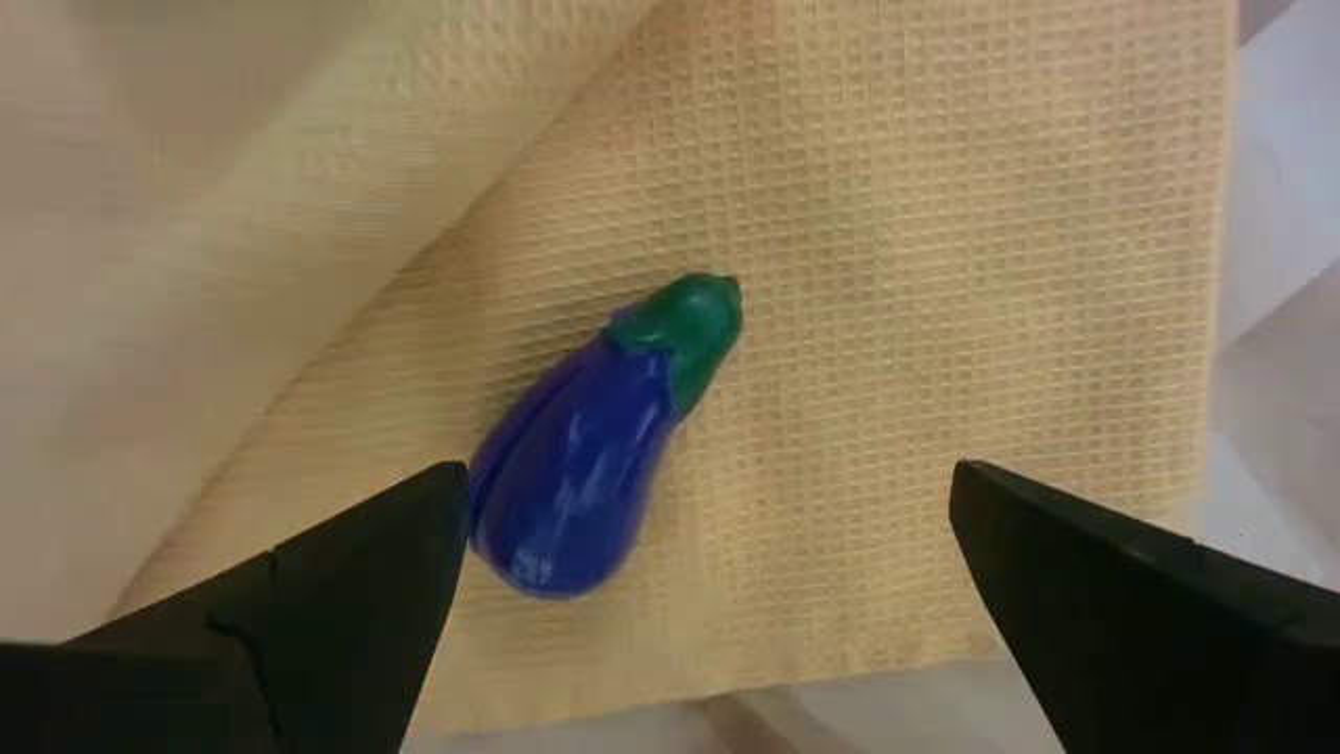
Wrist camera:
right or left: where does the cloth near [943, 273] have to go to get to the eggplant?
left

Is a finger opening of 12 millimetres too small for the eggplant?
Yep

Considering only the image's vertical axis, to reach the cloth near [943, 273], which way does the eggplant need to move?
up

